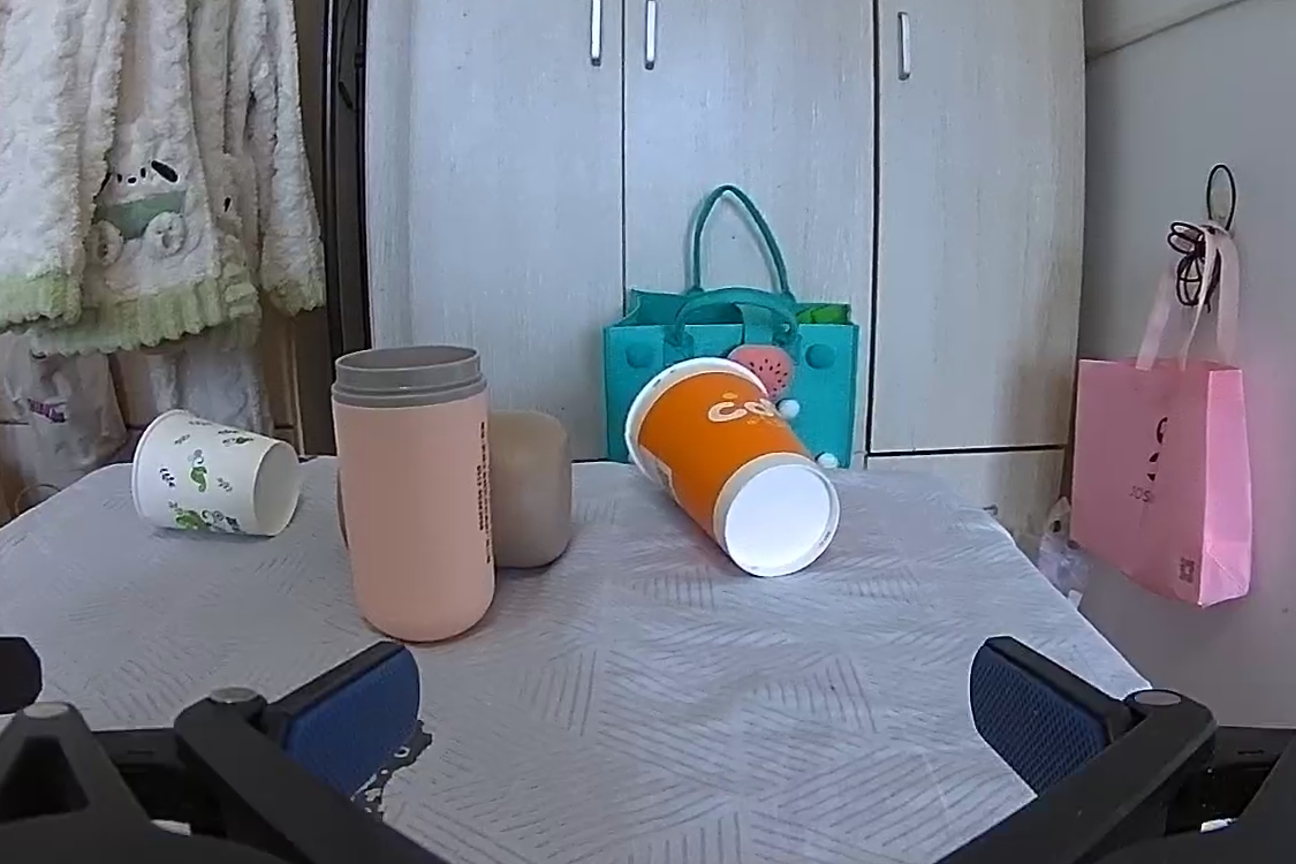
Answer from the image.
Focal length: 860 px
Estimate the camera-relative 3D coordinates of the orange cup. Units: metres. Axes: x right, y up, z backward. (0.012, 0.008, -0.430)
